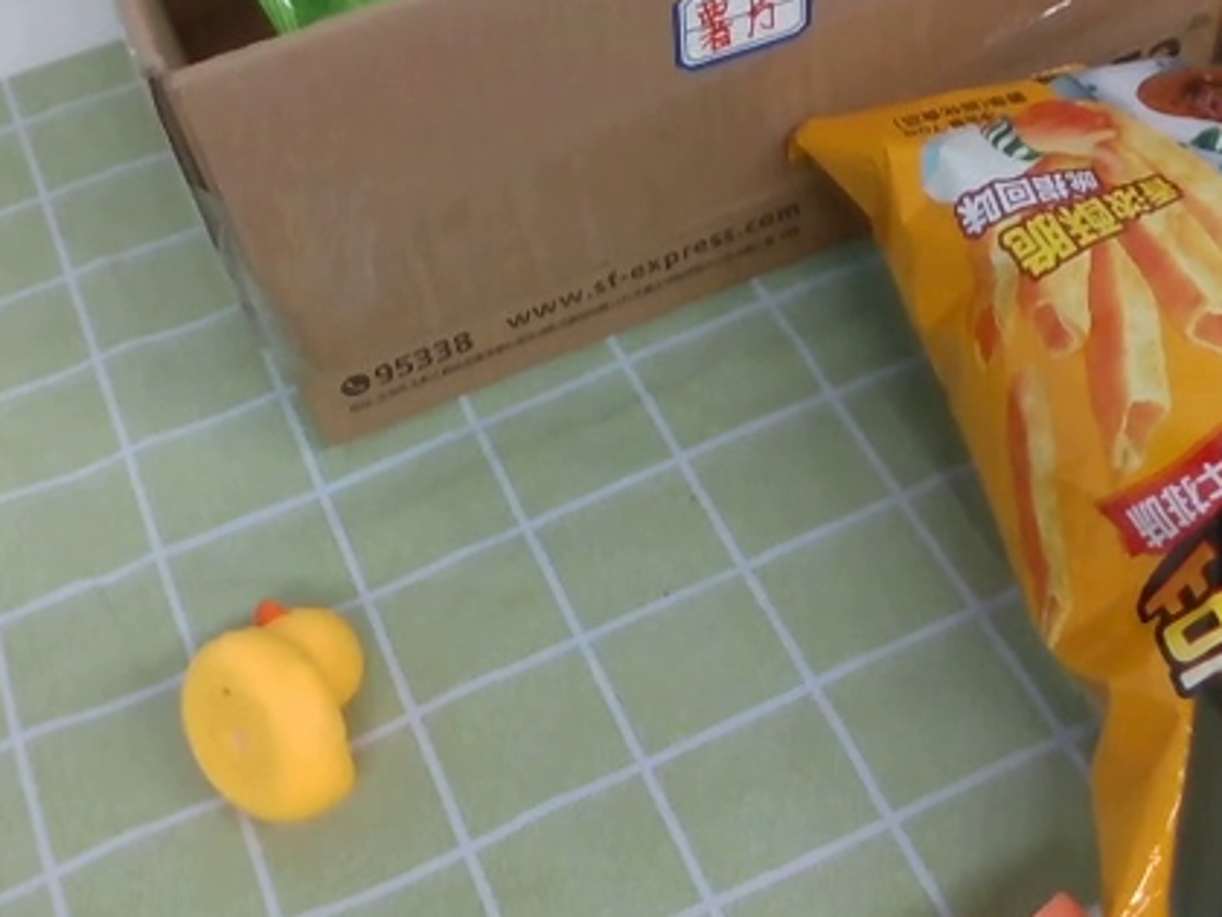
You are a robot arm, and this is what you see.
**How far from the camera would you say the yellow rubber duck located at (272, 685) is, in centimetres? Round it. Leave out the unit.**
43

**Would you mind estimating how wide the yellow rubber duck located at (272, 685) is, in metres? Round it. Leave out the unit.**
0.04

